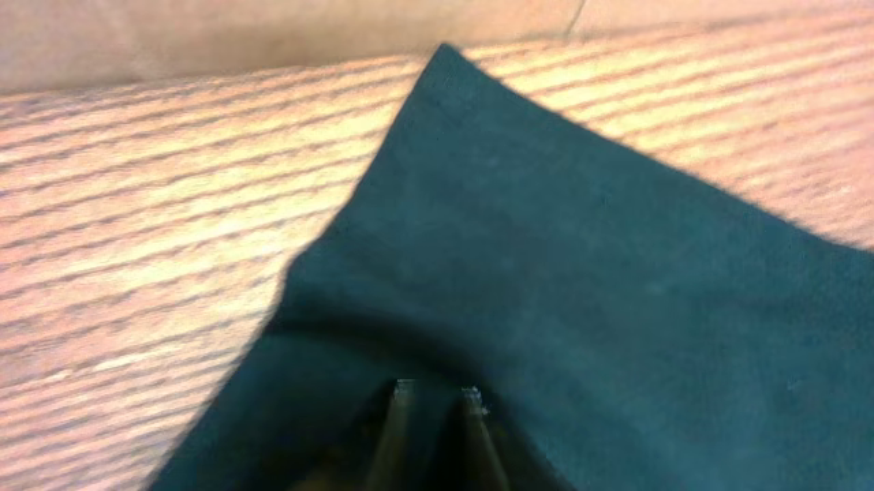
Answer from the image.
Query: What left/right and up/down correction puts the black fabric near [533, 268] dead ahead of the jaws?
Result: 24 millimetres to the right; 18 millimetres up
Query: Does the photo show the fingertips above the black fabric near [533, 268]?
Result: No
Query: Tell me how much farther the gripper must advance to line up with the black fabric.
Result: Approximately 27 millimetres
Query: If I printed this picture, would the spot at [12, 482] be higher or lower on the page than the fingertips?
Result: Lower
